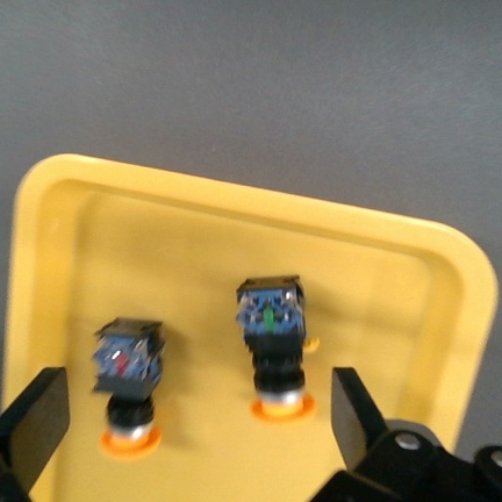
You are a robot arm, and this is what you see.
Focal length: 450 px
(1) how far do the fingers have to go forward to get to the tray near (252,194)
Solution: 0.082 m
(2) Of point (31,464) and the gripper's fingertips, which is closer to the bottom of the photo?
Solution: point (31,464)
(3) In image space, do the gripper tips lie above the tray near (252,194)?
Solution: no
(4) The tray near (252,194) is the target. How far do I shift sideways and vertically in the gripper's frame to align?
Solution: 0.028 m right and 0.067 m up
